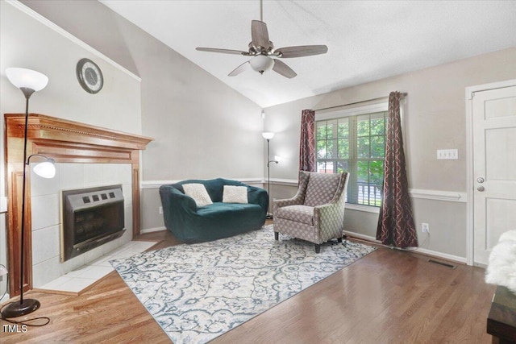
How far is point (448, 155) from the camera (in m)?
2.906
